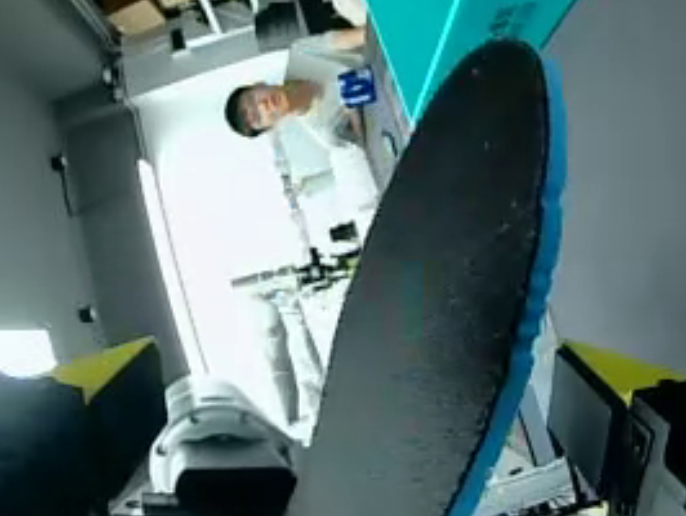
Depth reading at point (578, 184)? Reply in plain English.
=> I'd estimate 59 cm.
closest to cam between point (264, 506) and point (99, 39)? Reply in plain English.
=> I'd say point (264, 506).
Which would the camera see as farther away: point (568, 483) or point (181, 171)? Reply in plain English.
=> Point (181, 171), it's more distant.
